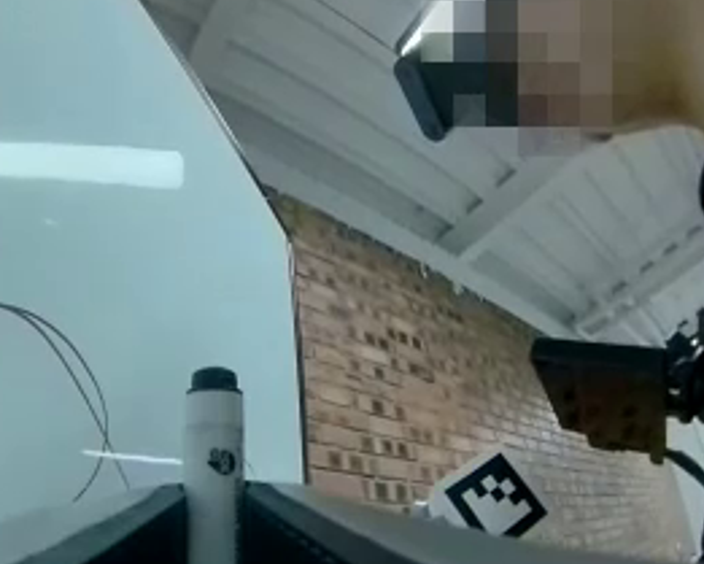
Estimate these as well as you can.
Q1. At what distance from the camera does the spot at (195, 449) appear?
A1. 10.0 cm

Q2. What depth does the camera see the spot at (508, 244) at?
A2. 247.1 cm

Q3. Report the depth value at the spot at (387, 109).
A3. 181.7 cm

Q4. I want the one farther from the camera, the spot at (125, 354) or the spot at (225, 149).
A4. The spot at (225, 149)

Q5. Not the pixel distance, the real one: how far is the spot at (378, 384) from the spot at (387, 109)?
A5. 120.0 cm

